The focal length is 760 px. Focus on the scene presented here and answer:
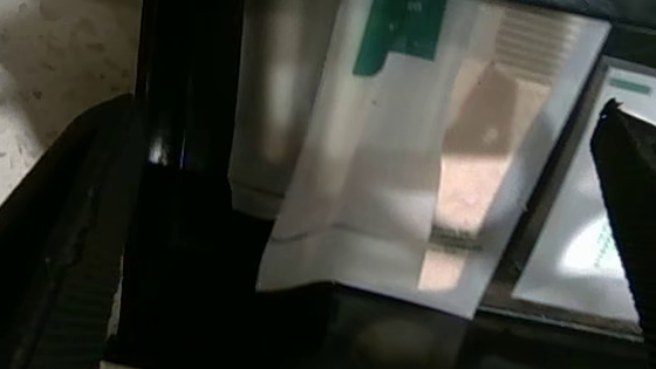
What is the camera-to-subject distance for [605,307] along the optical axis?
210mm

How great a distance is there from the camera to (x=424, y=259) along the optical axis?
20.4cm

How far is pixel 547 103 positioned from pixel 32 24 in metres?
0.130

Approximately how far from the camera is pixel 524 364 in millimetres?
209

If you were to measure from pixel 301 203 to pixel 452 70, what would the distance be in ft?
0.163

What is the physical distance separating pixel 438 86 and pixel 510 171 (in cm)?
3.0

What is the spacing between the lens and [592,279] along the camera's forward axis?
20.6cm

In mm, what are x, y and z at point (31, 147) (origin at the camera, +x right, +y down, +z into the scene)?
(-82, -10, 210)

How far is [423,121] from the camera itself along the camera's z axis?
7.17 inches

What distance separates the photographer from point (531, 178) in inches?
7.52

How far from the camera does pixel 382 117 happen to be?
7.15 inches

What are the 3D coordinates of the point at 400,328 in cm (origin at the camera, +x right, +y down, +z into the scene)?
(1.9, 3.8, 20.7)

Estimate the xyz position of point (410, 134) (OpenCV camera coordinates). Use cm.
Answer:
(2.0, -1.2, 18.4)

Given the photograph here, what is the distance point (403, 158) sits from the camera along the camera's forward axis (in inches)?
7.39

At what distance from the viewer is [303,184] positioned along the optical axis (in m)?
0.191

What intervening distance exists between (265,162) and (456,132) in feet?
0.158
